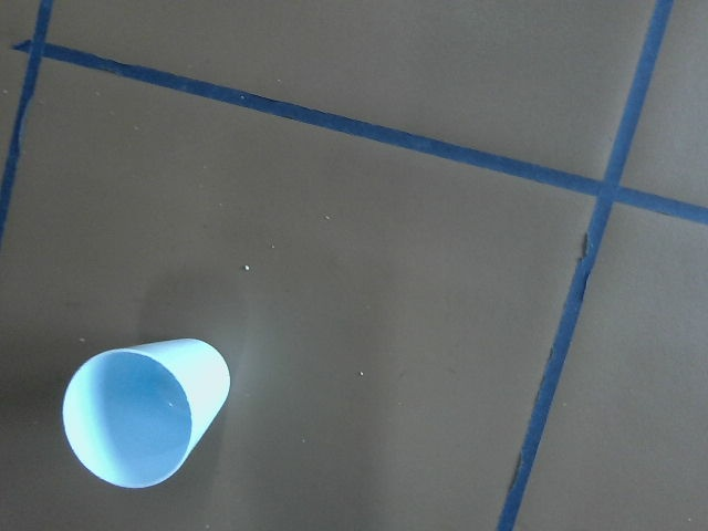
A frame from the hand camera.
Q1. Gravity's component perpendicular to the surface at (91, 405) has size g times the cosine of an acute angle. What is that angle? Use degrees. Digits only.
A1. 84

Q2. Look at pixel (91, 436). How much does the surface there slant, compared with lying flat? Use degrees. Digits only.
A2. 80

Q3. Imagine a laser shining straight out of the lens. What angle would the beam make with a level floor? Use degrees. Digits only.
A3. 83

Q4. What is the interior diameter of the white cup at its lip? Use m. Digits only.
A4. 0.072

